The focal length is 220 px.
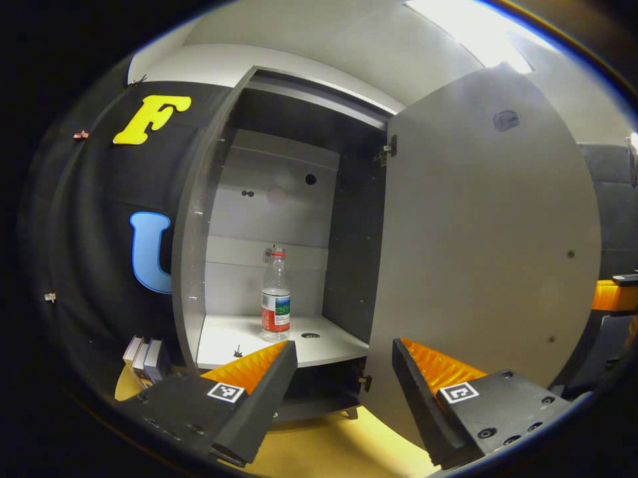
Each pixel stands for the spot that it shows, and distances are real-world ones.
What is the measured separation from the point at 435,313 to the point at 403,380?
0.22 metres

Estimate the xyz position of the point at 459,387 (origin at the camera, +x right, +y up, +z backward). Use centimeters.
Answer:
(6.2, -7.9, -5.8)

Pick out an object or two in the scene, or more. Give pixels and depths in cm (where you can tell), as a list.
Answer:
- grey cabinet (190,232): 29.0 cm
- white shelf (319,348): 38.8 cm
- yellow tabletop (319,451)
- clear plastic bottle (276,295)
- cabinet door (479,232): 23.0 cm

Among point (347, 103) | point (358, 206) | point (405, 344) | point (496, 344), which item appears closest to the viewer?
point (405, 344)

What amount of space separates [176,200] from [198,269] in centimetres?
40.3

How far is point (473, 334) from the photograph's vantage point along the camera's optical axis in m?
0.20

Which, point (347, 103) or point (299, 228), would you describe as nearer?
point (347, 103)

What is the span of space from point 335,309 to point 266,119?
62.2 centimetres

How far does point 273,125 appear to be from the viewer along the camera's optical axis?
509 millimetres

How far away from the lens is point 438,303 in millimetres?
273

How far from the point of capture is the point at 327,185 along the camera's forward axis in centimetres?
66.1

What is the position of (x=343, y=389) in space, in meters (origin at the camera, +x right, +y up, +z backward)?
(0.051, -0.458, -0.432)

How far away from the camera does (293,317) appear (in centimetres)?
59.8

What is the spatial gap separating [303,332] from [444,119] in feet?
2.03

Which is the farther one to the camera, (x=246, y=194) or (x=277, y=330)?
(x=246, y=194)

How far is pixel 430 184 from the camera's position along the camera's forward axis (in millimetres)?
316

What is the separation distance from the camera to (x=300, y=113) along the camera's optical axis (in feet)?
1.38

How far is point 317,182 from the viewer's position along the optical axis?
0.65 m
